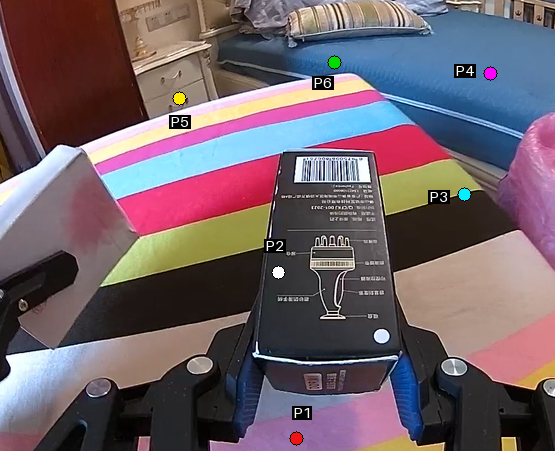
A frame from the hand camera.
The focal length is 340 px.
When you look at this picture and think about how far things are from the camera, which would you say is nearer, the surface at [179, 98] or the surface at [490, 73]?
the surface at [490, 73]

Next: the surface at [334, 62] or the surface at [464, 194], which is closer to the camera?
the surface at [464, 194]

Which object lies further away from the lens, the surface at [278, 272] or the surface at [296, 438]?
the surface at [296, 438]

